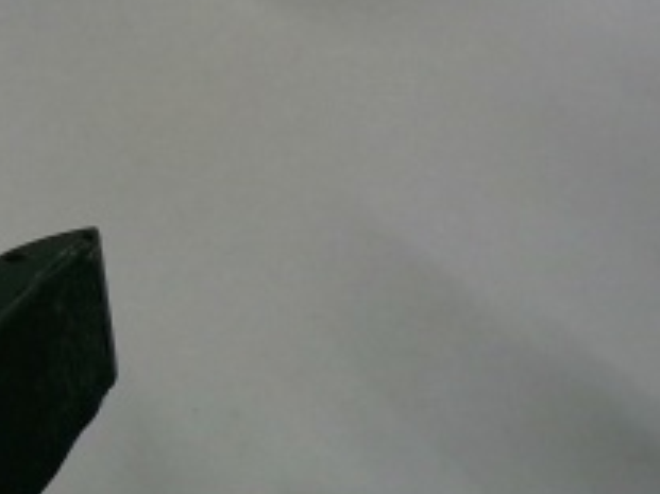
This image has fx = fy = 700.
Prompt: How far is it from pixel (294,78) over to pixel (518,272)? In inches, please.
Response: ~3.5 inches.

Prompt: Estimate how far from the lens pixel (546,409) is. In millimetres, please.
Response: ~136 millimetres.

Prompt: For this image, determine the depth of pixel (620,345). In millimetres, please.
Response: ~138 millimetres.

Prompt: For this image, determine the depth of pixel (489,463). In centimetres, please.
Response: ~13.4 centimetres.

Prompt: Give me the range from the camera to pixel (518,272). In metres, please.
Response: ~0.152 metres.

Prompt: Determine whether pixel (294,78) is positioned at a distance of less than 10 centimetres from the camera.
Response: No.

